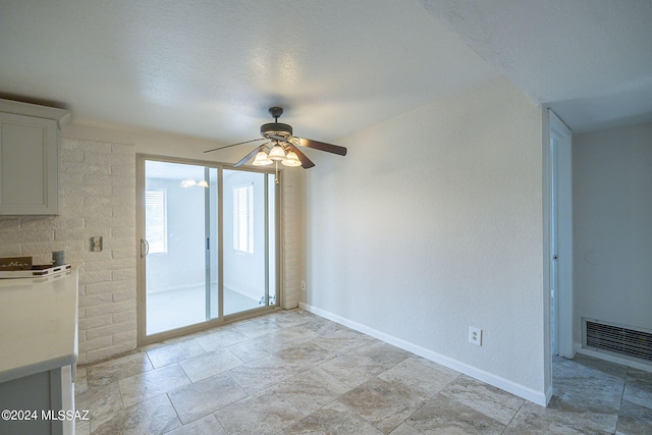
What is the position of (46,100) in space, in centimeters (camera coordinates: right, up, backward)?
(-221, 92, -228)

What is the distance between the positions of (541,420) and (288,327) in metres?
2.47

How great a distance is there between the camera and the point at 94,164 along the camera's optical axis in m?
2.77

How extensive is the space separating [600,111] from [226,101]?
2931 mm

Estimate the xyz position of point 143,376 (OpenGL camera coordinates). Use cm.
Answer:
(-154, -134, -243)

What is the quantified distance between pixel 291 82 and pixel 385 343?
2622 millimetres

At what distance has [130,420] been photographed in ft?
6.21

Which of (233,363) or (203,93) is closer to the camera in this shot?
(203,93)

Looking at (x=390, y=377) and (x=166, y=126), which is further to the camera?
(x=166, y=126)

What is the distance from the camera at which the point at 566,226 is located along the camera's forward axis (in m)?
2.73

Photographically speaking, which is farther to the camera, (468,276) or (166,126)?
(166,126)

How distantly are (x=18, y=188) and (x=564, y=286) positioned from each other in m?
4.72

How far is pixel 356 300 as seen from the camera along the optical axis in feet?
11.2

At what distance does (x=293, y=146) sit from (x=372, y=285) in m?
1.73

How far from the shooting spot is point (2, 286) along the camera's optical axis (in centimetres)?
180

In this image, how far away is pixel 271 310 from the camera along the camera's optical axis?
4.11 m

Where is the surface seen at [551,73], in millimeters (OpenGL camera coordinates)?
(1259, 802, -1610)

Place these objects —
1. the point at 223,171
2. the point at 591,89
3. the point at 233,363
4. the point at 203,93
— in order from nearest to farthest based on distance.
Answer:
the point at 591,89 → the point at 203,93 → the point at 233,363 → the point at 223,171

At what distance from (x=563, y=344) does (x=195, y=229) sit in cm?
407

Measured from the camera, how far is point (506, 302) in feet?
7.08

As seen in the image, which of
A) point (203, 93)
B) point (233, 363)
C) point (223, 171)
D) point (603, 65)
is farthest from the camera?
point (223, 171)

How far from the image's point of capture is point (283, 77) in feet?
6.62

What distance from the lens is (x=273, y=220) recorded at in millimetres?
4148
